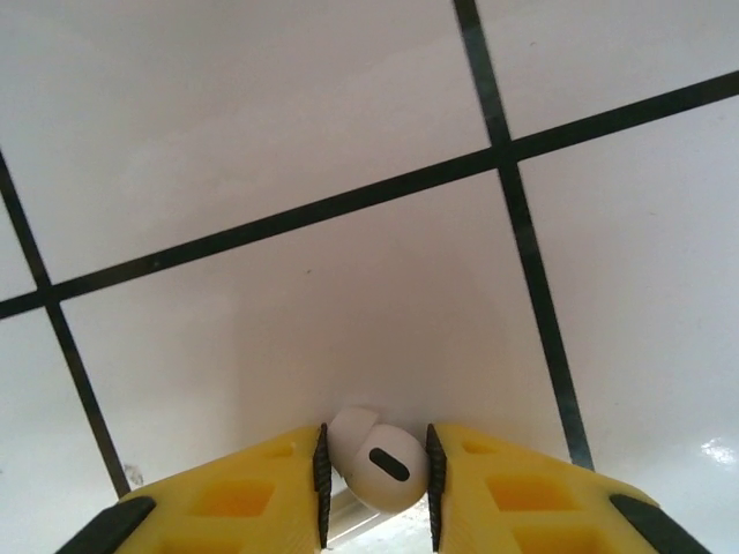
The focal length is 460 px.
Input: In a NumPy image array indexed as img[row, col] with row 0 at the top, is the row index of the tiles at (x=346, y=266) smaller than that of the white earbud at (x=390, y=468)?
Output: yes
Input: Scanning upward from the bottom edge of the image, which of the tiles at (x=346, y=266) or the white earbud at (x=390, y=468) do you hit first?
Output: the white earbud
